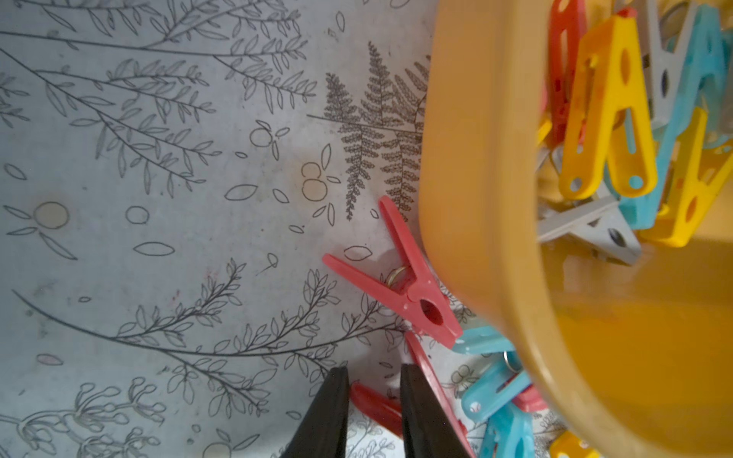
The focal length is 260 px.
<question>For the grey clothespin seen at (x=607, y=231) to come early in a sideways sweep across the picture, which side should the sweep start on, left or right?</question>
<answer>right</answer>
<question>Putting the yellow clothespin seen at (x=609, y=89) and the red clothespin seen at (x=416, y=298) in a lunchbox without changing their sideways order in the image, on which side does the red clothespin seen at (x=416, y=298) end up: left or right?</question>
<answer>left</answer>
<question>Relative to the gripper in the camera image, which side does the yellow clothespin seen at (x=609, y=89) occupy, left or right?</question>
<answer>right</answer>
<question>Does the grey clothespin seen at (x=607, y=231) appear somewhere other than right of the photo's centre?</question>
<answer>no</answer>
